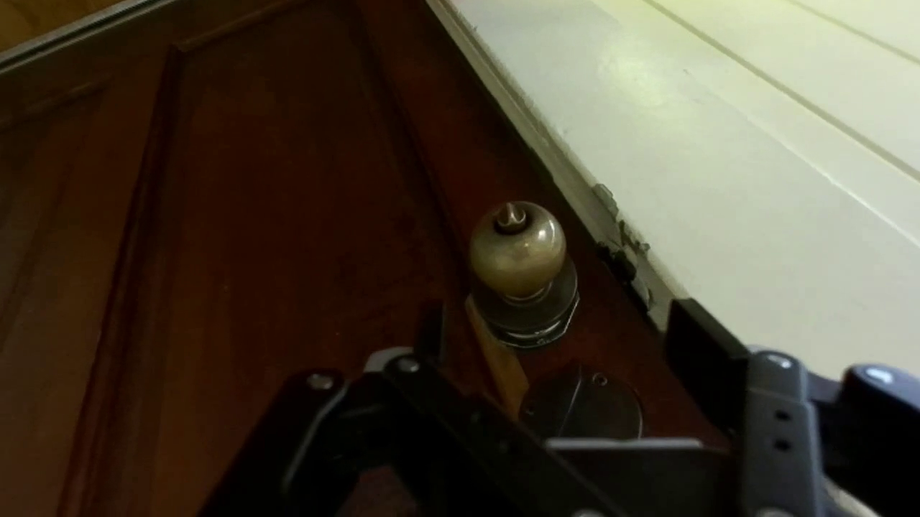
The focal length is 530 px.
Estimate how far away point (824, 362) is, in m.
0.237
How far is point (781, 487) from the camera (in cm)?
7.5
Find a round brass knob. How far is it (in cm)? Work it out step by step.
Location: (519, 238)
Edge pixels: (484, 282), (551, 214)
Size in pixels = √((551 - 484)² + (282 - 214)²) = 95 px
Actual size ≈ 5.2 cm
Depth = focal length · actual size / size in pixels = 530 · 5.2 / 95 = 29.0 cm
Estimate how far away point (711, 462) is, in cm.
9.2
